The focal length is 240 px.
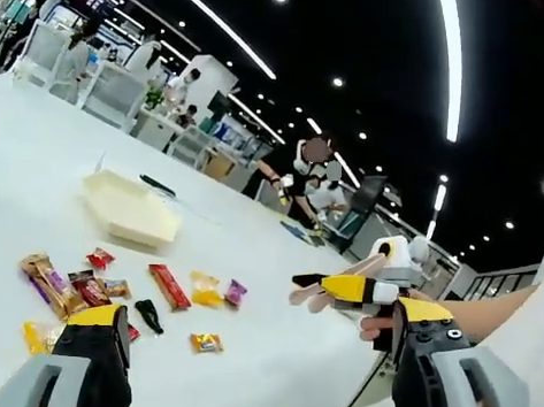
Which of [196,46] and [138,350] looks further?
[196,46]

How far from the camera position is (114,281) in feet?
0.781

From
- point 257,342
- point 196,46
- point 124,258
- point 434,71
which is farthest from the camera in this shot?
point 196,46

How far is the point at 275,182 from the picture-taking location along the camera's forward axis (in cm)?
171.1

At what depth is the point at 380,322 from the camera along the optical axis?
26.9 centimetres

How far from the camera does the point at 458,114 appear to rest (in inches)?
71.18

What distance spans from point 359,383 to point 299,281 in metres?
0.320

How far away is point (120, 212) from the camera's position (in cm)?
38.2

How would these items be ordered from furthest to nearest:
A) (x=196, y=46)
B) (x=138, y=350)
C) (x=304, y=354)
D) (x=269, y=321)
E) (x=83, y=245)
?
(x=196, y=46), (x=269, y=321), (x=304, y=354), (x=83, y=245), (x=138, y=350)

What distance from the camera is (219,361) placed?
24.9 cm

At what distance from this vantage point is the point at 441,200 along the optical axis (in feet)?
13.650

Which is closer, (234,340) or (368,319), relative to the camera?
(368,319)

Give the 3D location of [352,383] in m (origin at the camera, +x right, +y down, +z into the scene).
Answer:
(0.157, 0.340, 0.351)

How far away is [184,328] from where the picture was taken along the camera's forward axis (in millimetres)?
266

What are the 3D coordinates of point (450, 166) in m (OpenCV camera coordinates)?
(3.106, -0.597, 3.367)

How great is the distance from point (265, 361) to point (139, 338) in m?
0.183

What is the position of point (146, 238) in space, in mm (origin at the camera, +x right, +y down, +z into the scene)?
(-197, 57, 346)

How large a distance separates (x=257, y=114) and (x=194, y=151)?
309.0cm

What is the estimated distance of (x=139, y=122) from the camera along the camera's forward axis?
2413mm

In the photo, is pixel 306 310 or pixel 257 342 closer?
pixel 257 342

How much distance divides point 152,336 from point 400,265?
308mm

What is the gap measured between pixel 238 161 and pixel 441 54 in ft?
13.655

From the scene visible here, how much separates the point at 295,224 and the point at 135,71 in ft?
6.424
